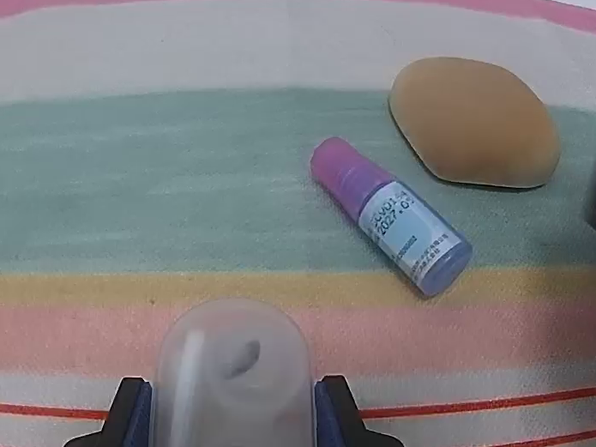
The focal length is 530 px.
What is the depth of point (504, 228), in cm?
15.6
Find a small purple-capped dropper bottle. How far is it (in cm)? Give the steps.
Position in the image: (390, 218)
Opposite edges: (364, 235), (410, 189)
Apparent size = √((410 − 364)² + (235 − 189)²) = 65 px
Real size ≈ 1.9 cm
Distance from the camera = focal length × real size ÷ apparent size = 530 × 1.9 ÷ 65 = 15.5 cm
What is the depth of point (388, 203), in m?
0.145
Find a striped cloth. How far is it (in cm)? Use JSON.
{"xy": [27, 179], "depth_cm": 17.5}
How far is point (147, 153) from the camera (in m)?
0.179
